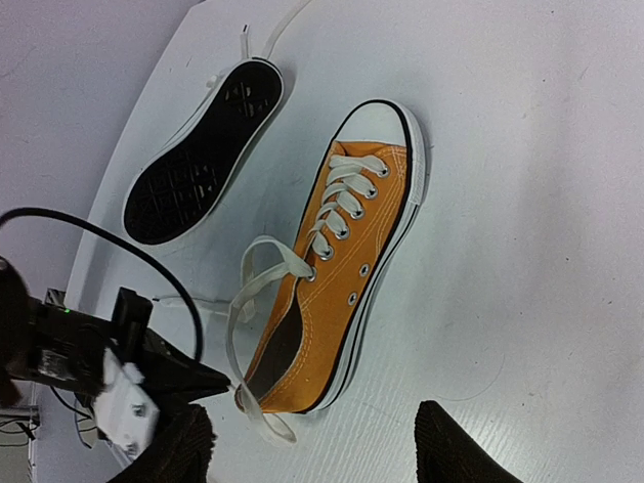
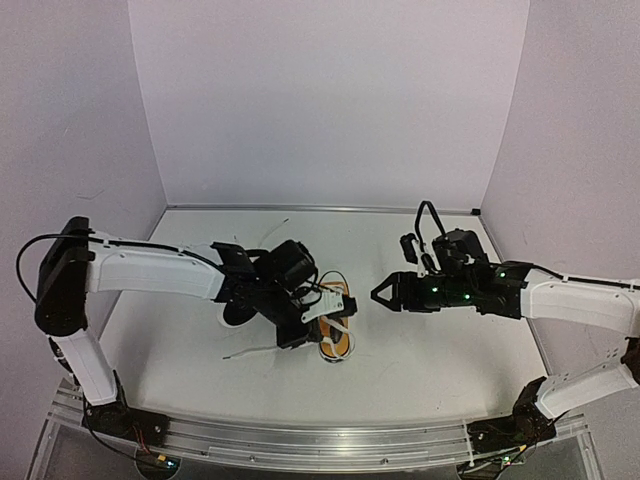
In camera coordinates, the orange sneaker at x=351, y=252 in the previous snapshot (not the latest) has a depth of 218 millimetres.
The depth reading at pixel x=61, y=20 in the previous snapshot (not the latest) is 453 millimetres.
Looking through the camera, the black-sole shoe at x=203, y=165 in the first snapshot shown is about 348 millimetres away.
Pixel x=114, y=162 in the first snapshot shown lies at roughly 588 millimetres from the camera.
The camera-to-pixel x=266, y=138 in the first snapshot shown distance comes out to 365 millimetres.
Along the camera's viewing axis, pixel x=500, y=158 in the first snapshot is 233 millimetres out.
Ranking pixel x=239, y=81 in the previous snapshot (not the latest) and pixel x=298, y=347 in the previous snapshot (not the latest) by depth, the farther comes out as pixel x=239, y=81 in the previous snapshot (not the latest).
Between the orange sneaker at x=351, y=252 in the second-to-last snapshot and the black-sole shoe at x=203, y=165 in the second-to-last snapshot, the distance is 210 millimetres.
